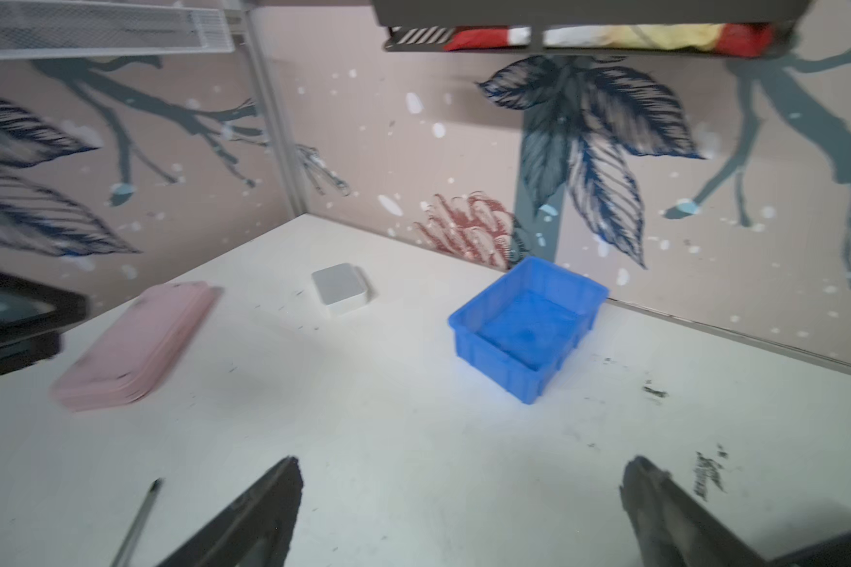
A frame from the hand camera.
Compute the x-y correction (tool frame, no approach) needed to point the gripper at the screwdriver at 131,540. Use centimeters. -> left by 28.7cm, down by 21.9cm
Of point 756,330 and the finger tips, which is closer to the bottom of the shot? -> the finger tips
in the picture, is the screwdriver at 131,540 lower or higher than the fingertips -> lower
